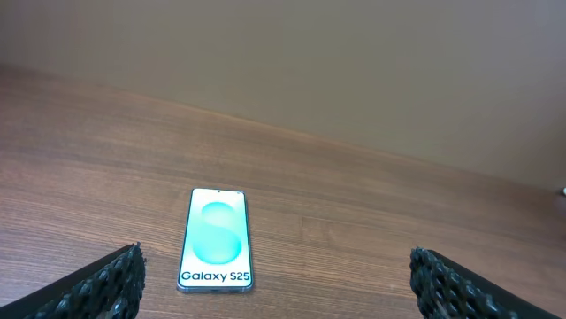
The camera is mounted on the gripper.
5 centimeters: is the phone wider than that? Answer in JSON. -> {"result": true}
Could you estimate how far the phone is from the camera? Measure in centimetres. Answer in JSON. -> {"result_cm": 27.6}
